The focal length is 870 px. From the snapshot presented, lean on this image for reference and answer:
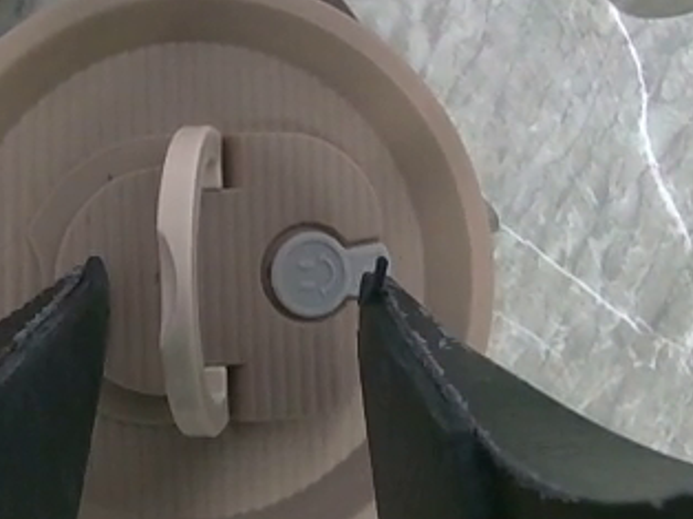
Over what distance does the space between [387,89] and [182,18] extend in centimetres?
4.3

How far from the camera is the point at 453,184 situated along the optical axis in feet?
0.58

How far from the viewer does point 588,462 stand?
0.07 meters

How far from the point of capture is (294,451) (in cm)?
17.7

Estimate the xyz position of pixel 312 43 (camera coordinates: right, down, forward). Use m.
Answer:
(-0.007, -0.043, 0.168)

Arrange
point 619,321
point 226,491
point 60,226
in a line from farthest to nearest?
point 619,321 → point 226,491 → point 60,226

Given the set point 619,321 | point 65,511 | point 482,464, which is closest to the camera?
point 482,464

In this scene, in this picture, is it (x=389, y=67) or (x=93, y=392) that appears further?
(x=389, y=67)

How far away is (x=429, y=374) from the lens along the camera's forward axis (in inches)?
3.90

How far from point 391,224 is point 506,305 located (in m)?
0.10

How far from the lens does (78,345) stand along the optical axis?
0.13 metres

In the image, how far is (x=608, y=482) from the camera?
0.07 m

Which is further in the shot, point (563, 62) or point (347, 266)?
point (563, 62)

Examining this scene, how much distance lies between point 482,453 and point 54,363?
2.48 inches

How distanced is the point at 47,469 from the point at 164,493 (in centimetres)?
5.9

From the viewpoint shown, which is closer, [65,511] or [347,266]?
[65,511]

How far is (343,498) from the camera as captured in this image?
0.577ft

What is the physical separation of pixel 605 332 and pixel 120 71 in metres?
0.19

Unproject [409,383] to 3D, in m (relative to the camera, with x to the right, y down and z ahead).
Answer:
(0.007, 0.014, 0.101)

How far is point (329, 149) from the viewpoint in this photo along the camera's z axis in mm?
169

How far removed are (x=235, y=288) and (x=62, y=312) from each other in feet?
0.15

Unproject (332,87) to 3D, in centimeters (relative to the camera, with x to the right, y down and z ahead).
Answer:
(-0.3, -3.5, 17.3)

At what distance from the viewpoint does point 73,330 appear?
0.403 feet
